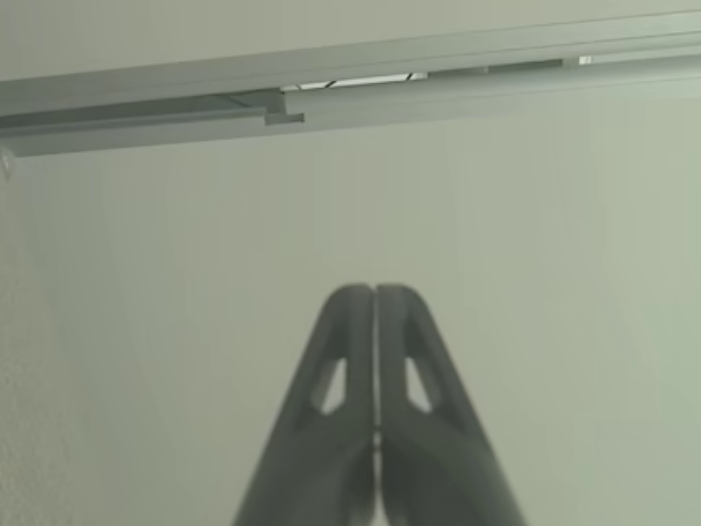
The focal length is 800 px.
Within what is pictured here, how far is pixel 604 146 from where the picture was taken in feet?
2.364

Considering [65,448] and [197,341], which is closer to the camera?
[65,448]

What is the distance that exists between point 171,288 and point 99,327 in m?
0.082

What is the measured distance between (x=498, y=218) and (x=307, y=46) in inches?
9.51

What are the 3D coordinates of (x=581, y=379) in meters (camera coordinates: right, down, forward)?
(0.247, 0.123, 0.837)

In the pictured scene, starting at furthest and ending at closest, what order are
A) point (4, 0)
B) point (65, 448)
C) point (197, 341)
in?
point (197, 341), point (4, 0), point (65, 448)

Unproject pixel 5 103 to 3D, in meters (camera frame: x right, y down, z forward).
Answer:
(-0.287, -0.134, 0.674)

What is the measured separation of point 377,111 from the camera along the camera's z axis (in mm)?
693

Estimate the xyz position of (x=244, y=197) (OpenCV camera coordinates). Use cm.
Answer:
(-9.5, -6.0, 72.7)

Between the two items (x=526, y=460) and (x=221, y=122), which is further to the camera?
(x=526, y=460)

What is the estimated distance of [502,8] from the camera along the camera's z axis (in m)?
0.648

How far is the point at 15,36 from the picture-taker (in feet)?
2.108

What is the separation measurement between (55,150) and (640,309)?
22.79 inches

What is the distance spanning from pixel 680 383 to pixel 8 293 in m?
0.708

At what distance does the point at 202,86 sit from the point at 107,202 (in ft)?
0.462

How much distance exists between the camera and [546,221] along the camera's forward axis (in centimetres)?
75.3

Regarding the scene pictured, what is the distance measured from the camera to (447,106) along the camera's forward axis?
2.280ft

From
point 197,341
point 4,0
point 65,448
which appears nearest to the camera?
point 65,448

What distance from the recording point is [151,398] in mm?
819

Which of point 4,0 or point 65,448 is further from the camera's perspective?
point 4,0

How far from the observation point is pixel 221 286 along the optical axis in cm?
76.6

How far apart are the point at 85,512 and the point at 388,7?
0.437 metres

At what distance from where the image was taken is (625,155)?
0.724 metres
